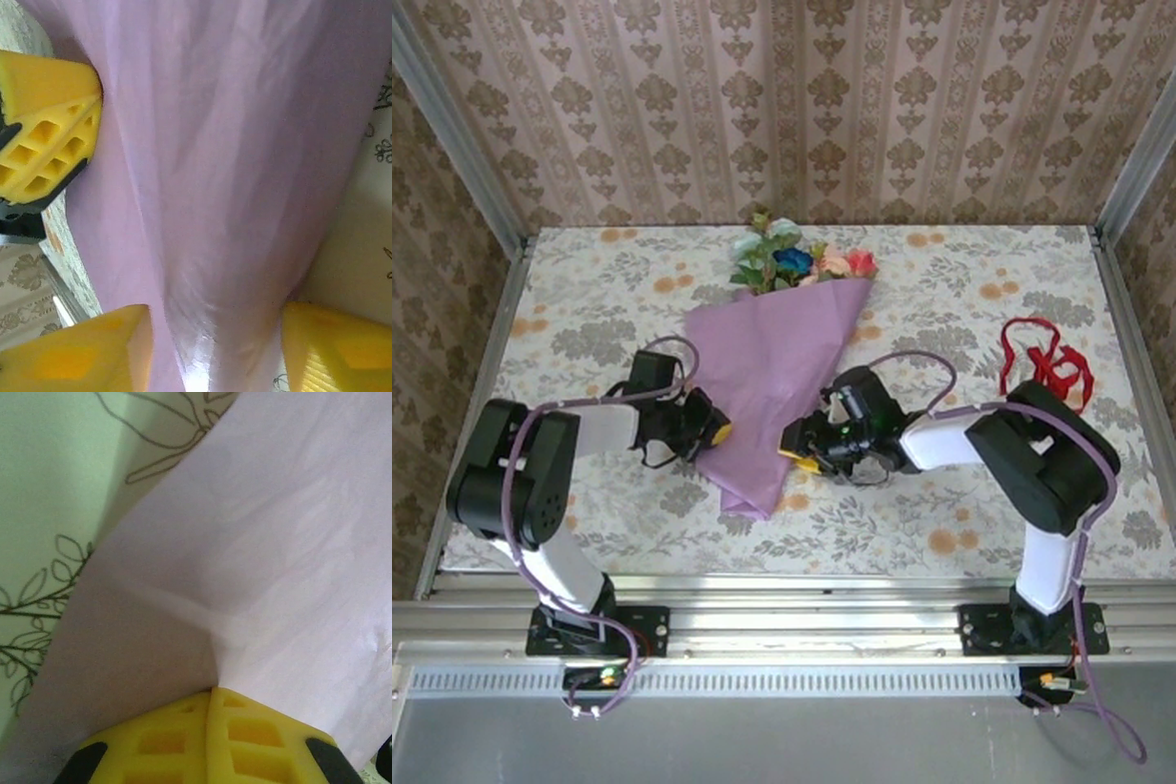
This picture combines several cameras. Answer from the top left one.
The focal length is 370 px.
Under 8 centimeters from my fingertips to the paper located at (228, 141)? yes
